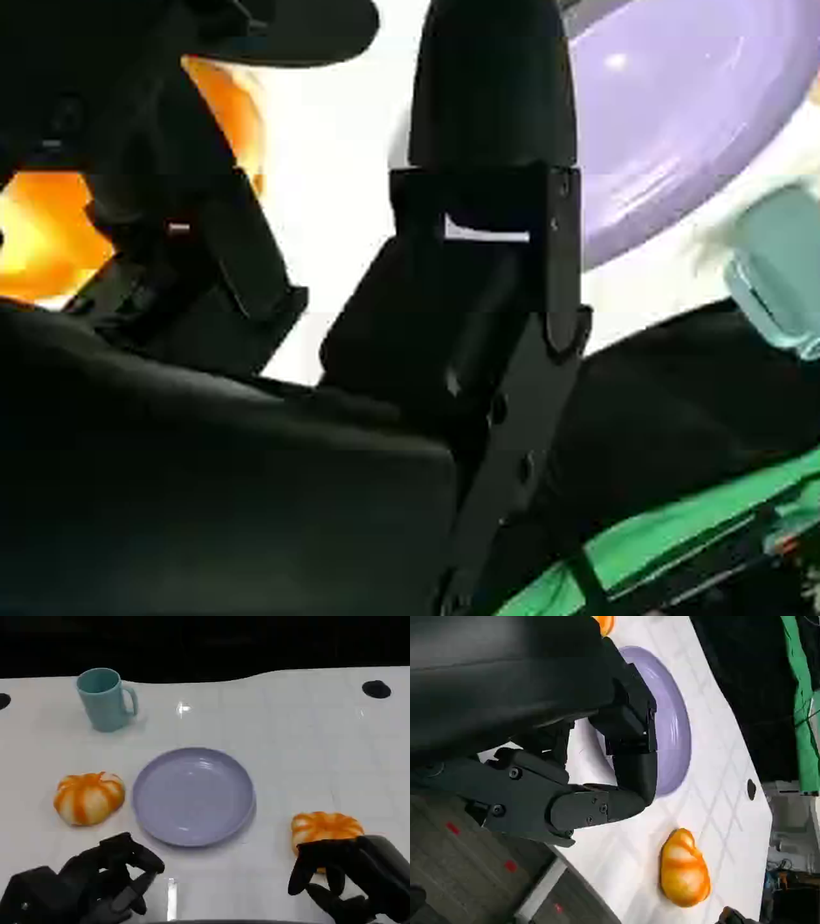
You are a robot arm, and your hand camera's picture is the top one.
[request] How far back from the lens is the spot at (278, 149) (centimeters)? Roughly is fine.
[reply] Approx. 29 cm
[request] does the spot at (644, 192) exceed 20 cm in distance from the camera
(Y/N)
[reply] Y
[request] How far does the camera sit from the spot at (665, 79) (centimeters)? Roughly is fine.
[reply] Approx. 35 cm
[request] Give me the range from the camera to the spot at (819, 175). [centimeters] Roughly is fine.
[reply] Approx. 53 cm
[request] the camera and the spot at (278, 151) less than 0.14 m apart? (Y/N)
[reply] N
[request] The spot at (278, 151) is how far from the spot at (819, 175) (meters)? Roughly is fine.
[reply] Approx. 0.40 m
